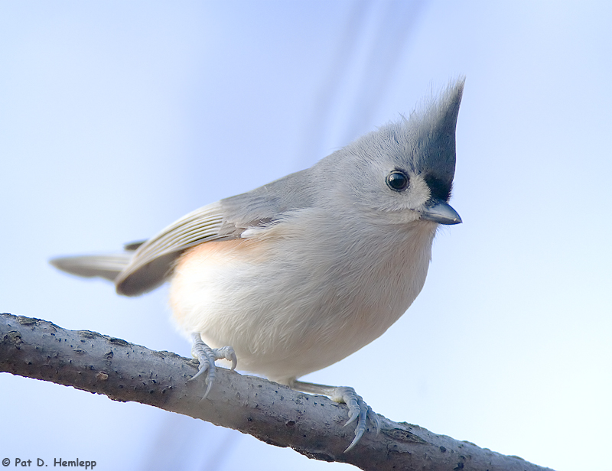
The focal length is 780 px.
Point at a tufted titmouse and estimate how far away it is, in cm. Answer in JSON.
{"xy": [305, 257], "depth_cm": 21.3}
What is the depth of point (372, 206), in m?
0.222
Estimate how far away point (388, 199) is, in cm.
22.1
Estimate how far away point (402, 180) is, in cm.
22.2
